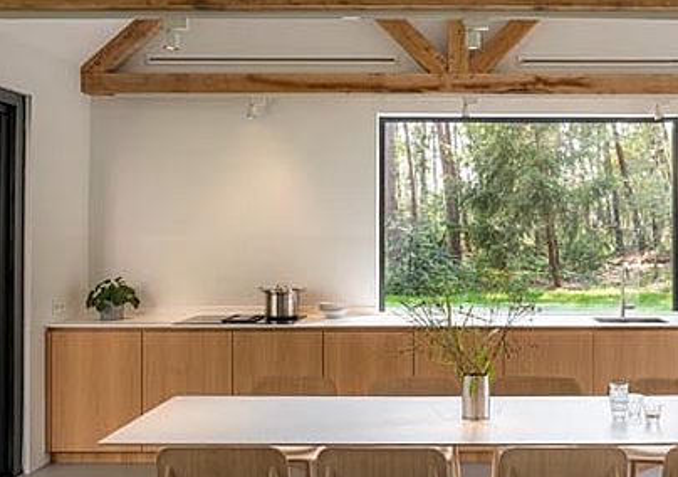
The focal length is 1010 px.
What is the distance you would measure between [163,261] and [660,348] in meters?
3.49

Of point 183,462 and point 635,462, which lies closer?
point 183,462

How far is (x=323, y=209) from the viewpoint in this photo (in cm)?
731

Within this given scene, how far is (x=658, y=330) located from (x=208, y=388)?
9.52ft

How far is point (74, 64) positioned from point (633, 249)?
13.5 feet

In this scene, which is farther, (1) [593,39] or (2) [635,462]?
(1) [593,39]

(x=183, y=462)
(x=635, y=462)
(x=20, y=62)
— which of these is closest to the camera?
(x=183, y=462)

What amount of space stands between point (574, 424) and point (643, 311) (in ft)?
11.0

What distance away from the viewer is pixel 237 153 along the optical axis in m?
7.35

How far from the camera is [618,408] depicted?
13.7ft

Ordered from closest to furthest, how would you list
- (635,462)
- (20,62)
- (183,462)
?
(183,462)
(635,462)
(20,62)

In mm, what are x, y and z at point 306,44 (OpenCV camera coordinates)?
(-228, -1376, 7150)

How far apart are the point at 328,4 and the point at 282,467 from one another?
1934 millimetres

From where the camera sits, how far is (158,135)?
7388 millimetres

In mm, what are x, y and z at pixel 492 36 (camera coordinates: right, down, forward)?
(1049, -1383, 6768)

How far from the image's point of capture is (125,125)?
7390mm

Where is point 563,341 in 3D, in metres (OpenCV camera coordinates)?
(1.45, 0.66, 6.47)

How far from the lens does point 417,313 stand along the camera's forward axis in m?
7.17

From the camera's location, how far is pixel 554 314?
7252 millimetres

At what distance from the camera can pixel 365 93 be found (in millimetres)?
7021

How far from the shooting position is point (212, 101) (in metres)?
7.35

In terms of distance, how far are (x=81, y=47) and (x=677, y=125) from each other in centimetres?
418

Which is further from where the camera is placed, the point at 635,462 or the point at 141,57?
the point at 141,57
